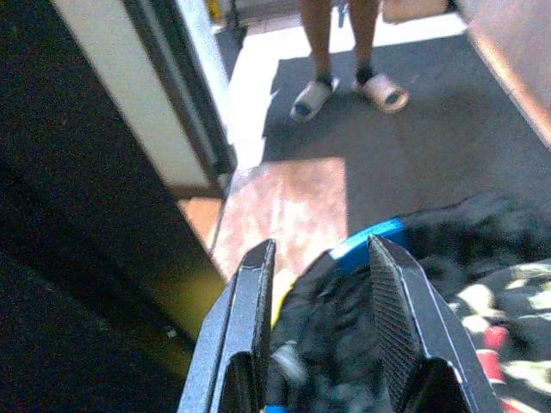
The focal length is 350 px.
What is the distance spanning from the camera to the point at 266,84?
142.7 cm

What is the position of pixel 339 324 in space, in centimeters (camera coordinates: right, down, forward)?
(5.3, 10.0, 30.9)

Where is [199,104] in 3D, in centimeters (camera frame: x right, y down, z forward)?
(-21.7, -28.8, 96.4)

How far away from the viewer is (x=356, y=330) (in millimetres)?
308

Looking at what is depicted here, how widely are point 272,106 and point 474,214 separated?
1.107 meters

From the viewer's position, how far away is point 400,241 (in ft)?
1.112

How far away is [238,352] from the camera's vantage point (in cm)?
6.9

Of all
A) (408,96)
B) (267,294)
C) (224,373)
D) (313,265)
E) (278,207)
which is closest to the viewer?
(224,373)

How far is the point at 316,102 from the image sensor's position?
1.247 metres

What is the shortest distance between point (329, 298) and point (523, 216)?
0.183 meters

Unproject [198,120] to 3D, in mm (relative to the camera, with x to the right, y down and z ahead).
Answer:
(-225, -252, 989)

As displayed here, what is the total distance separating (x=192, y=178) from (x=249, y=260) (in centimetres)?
97.1

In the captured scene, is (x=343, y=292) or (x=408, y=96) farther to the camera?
(x=408, y=96)

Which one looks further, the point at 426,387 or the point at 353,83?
the point at 353,83

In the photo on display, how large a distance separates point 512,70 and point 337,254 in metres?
1.173

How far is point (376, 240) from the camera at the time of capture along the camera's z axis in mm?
107

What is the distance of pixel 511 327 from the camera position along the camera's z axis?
232 millimetres

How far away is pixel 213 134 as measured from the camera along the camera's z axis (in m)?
1.038

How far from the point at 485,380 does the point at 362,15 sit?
49.00 inches

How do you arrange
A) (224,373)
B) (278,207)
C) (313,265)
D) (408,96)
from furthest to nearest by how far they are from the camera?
1. (408,96)
2. (278,207)
3. (313,265)
4. (224,373)

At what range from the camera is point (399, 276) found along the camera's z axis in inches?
3.35

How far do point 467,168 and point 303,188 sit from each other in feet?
1.503

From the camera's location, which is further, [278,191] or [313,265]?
[278,191]
